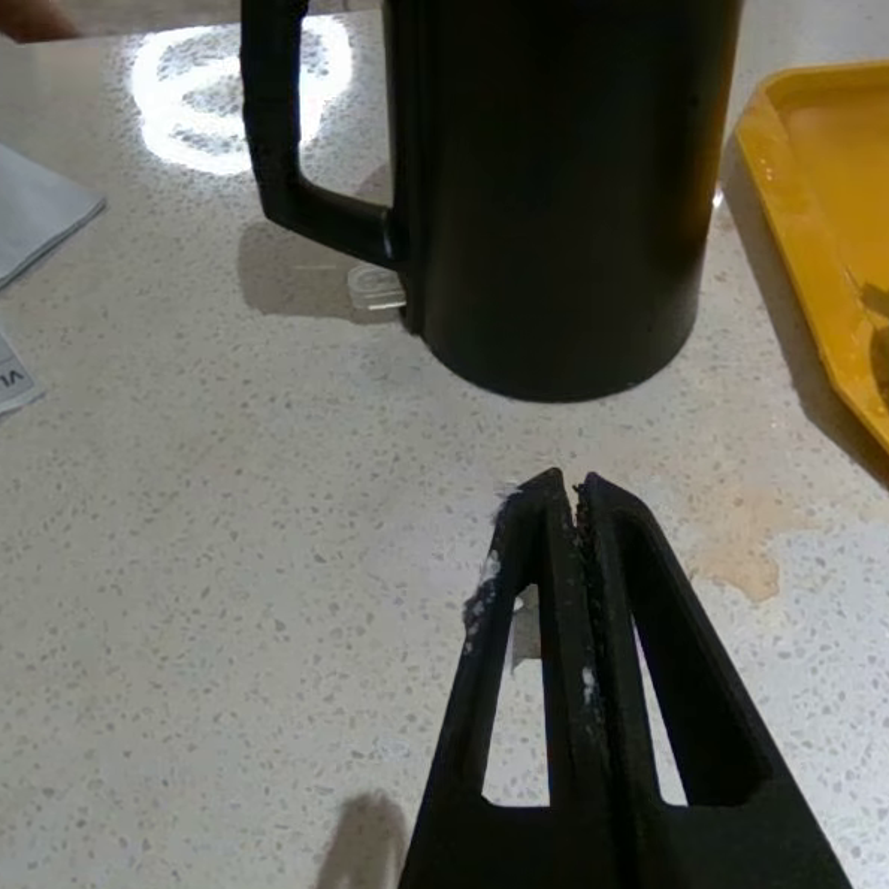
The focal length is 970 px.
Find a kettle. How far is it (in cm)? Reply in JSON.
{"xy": [556, 194], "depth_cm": 33.6}
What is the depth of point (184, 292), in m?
0.46
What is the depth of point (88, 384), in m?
0.43
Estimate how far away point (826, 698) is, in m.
0.35
